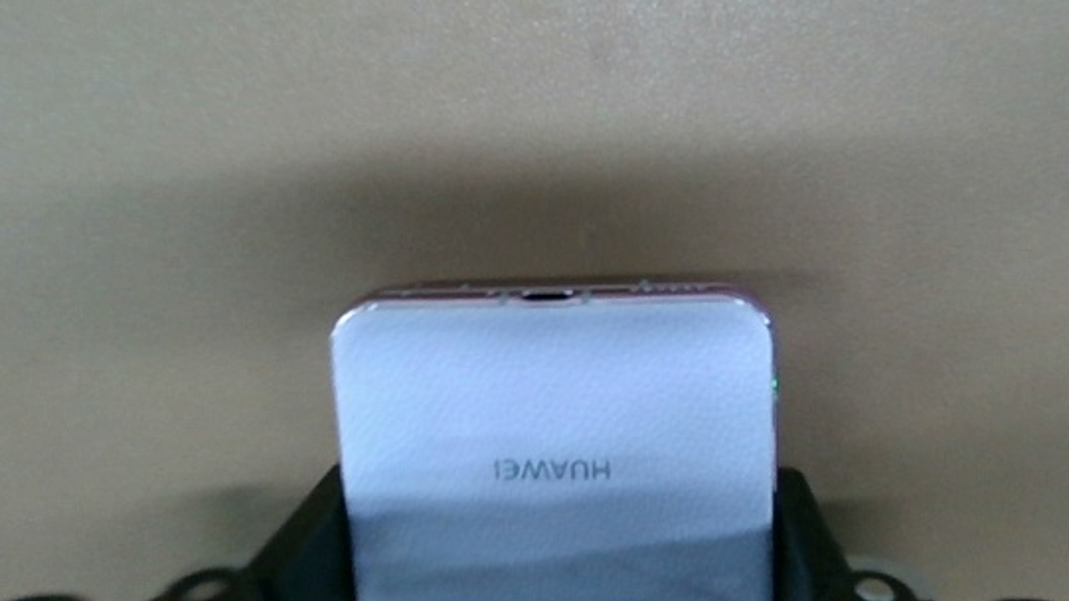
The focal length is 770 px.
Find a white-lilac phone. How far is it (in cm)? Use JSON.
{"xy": [558, 451], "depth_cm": 12.4}
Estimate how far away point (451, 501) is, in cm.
12.5
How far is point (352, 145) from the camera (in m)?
0.131
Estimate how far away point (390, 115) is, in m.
0.131
